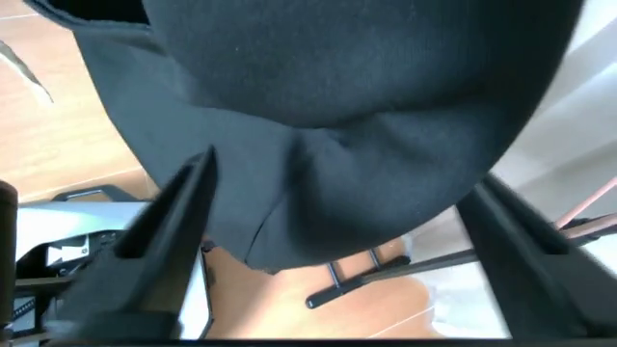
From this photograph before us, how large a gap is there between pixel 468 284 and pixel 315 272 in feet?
1.595

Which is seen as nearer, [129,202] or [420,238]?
[129,202]

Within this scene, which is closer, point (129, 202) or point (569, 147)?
point (569, 147)

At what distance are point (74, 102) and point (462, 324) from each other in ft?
5.130

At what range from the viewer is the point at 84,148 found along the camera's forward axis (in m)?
1.103

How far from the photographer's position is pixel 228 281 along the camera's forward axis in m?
1.040

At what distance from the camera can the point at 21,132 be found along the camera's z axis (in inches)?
42.14

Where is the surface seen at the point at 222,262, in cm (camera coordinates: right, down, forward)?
(-28.5, 30.3, 105.7)

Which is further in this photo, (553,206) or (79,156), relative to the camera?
(79,156)

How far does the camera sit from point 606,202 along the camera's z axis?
0.480 m

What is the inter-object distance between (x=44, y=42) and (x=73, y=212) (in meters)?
0.844

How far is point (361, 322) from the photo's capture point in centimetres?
106.9

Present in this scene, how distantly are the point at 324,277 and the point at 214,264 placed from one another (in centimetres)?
38.3

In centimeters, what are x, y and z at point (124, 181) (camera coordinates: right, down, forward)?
(-63.7, 2.8, 108.9)

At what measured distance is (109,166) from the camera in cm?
109.9

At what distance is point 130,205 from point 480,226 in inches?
35.08

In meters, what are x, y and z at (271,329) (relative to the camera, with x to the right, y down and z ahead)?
(-0.113, 0.507, 1.009)

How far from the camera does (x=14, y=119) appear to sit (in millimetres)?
1079

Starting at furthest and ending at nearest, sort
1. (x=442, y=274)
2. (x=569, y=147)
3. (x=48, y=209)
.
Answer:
(x=442, y=274)
(x=48, y=209)
(x=569, y=147)

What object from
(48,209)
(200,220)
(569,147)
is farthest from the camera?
(48,209)

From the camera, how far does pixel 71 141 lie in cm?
110.2

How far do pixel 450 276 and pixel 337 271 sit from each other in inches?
14.60

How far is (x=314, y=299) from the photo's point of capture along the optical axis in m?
1.046
